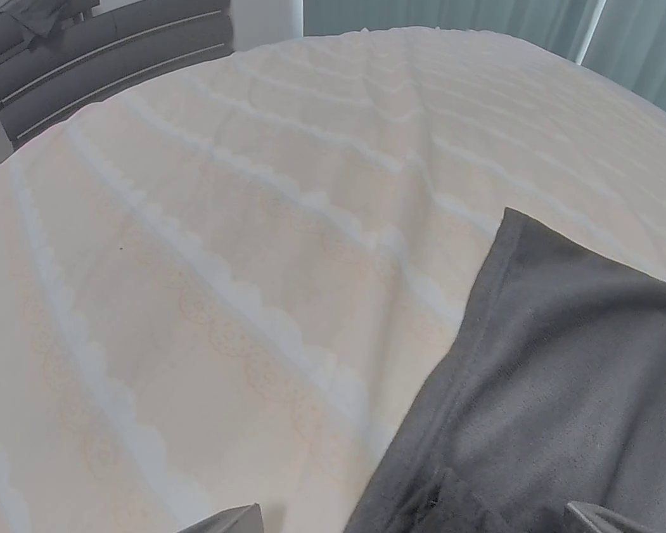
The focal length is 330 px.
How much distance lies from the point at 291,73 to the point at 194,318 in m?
0.395

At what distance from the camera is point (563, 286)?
0.156 meters

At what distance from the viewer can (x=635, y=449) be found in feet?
0.302

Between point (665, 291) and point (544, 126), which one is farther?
point (544, 126)

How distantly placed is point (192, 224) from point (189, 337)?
0.087 meters

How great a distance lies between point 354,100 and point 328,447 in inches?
13.73

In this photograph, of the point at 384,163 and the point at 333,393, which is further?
the point at 384,163

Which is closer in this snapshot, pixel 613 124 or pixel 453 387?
pixel 453 387

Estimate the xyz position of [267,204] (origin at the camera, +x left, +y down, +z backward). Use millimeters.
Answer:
(43, -41, -223)

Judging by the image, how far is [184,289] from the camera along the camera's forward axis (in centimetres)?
17.6

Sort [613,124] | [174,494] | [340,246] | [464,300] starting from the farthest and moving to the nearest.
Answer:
[613,124] > [340,246] > [464,300] > [174,494]

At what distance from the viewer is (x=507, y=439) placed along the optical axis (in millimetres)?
107

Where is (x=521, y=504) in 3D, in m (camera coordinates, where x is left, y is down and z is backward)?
(-0.068, 0.087, -0.087)

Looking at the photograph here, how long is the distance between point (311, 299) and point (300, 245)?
0.131 feet

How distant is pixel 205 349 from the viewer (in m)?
0.150

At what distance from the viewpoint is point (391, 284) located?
0.161 meters

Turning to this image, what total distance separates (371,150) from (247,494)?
0.251 m

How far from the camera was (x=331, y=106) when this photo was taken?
13.65 inches

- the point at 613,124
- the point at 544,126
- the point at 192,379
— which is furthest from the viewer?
the point at 613,124

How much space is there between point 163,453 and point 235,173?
198 millimetres

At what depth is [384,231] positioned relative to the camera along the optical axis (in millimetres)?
191

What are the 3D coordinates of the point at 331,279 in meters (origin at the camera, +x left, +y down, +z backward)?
(0.001, 0.007, -0.176)

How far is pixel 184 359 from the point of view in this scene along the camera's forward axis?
0.481 ft
